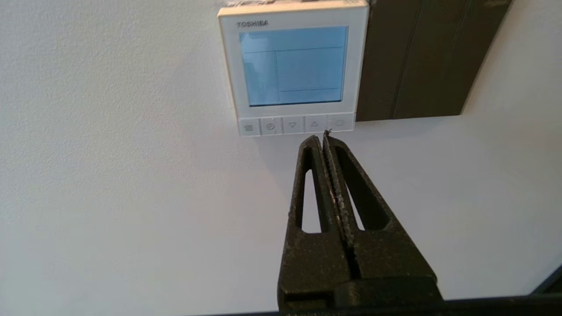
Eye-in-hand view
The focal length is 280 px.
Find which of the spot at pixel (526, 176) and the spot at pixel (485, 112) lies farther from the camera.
spot at pixel (526, 176)

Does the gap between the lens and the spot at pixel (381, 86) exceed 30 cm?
No

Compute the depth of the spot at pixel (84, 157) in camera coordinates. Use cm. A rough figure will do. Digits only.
23

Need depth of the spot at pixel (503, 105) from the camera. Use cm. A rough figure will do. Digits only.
22

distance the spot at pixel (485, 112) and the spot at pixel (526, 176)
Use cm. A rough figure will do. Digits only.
10

